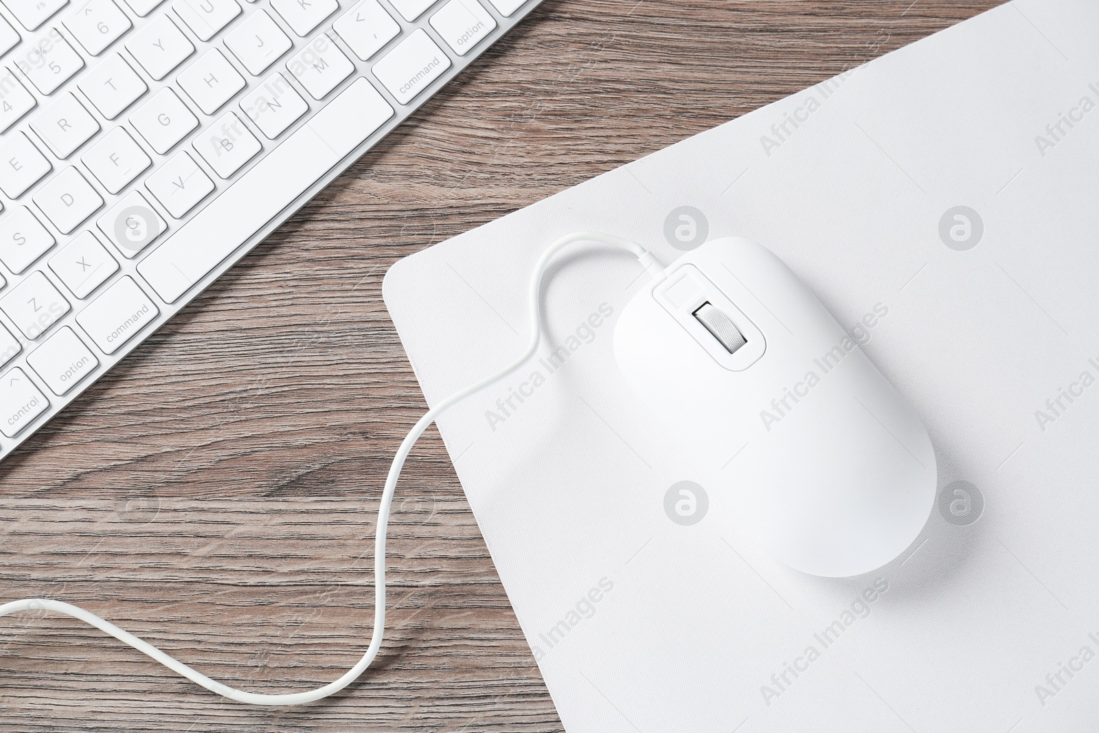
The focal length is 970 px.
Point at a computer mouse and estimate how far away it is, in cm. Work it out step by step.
Position in the image: (779, 409)
Edges: (664, 277), (901, 551)
Size in the image = sqrt((901 - 664)^2 + (551 - 277)^2) = 362 px
True size ≈ 10.2 cm
Distance from the camera = focal length * true size / size in the image = 970 * 10.2 / 362 = 27.3 cm
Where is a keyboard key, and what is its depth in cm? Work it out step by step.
Position in the image: (265, 190)
Edges: (151, 285), (377, 93)
Size in the image = sqrt((377 - 151)^2 + (285 - 93)^2) = 297 px
True size ≈ 9.2 cm
Distance from the camera = focal length * true size / size in the image = 970 * 9.2 / 297 = 30.0 cm
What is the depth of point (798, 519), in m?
0.270
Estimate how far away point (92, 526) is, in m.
0.303
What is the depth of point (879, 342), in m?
0.306
